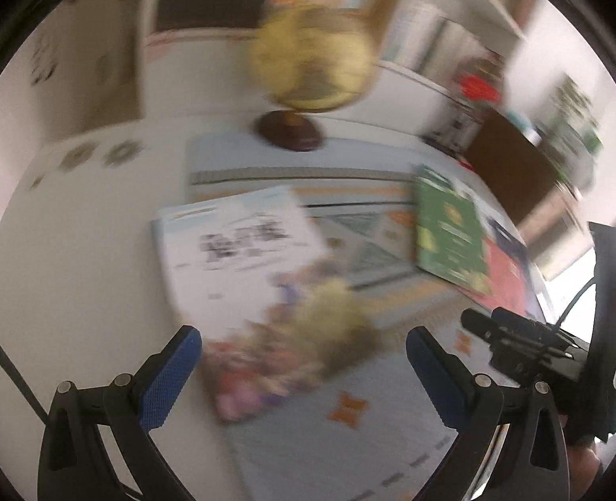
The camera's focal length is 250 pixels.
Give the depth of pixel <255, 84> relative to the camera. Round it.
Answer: 40cm
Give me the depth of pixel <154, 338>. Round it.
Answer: 19cm
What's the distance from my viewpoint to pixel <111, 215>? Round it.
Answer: 24cm
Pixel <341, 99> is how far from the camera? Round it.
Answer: 32cm
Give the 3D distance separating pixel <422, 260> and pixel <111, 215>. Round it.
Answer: 43cm
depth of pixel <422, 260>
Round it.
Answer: 32cm
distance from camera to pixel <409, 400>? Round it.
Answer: 22cm
